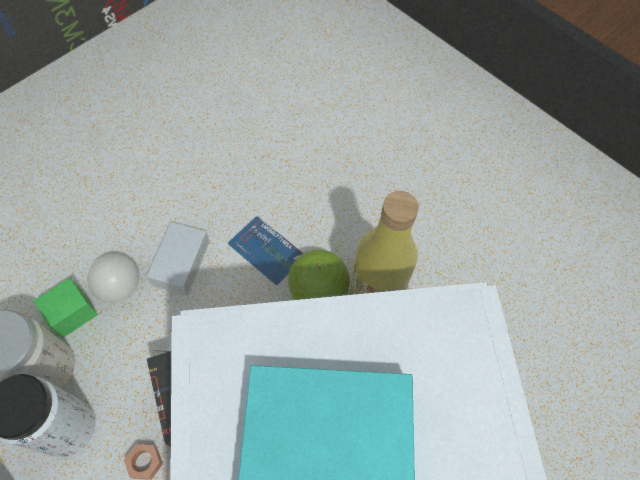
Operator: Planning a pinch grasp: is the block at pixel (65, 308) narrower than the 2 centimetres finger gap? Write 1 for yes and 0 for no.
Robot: 0
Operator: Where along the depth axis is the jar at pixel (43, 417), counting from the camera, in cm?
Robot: 50.6
